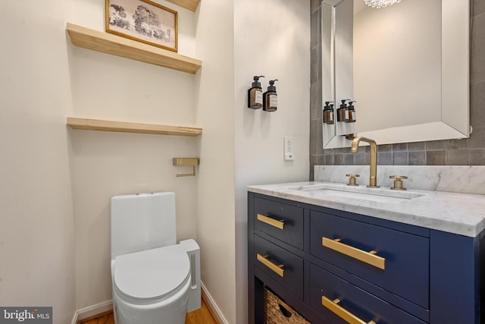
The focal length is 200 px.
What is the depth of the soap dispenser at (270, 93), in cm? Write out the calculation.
Edges: (270, 80), (270, 111)
True size ≈ 19.3 cm
Apparent size = 111 - 80 = 31 px
Distance = focal length · true size / apparent size = 200 · 19.3 / 31 = 124.5 cm
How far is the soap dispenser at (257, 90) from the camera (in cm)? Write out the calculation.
Edges: (256, 75), (254, 109)
True size ≈ 19.9 cm
Apparent size = √((256 - 254)² + (109 - 75)²) = 34 px
Distance = focal length · true size / apparent size = 200 · 19.9 / 34 = 117.1 cm
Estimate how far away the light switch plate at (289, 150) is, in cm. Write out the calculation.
Edges: (288, 136), (289, 161)
True size ≈ 16.9 cm
Apparent size = √((289 - 288)² + (161 - 136)²) = 25 px
Distance = focal length · true size / apparent size = 200 · 16.9 / 25 = 135.2 cm
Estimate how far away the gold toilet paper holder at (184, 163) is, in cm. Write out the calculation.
Edges: (172, 163), (199, 163)
True size ≈ 22.2 cm
Apparent size = 199 - 172 = 27 px
Distance = focal length · true size / apparent size = 200 · 22.2 / 27 = 164.4 cm
